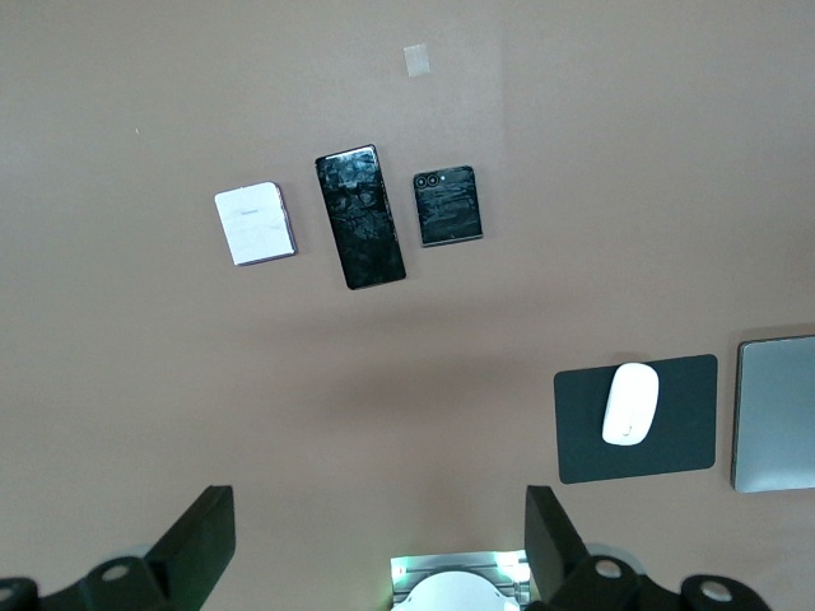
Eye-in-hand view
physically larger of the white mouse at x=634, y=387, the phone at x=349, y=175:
the phone
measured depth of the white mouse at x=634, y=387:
61.6 cm
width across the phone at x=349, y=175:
7.1 cm
